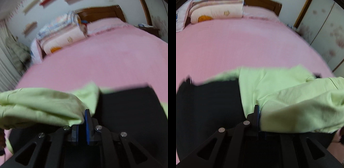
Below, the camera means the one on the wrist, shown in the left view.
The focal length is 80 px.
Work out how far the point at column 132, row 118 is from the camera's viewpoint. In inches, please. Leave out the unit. 6.2
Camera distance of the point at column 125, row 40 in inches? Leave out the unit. 20.7
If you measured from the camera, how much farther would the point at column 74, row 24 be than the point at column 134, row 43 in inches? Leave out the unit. 14.5
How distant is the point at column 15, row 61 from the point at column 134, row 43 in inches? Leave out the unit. 79.8
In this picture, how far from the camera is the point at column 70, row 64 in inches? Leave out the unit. 21.2
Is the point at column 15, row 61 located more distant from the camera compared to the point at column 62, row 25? Yep
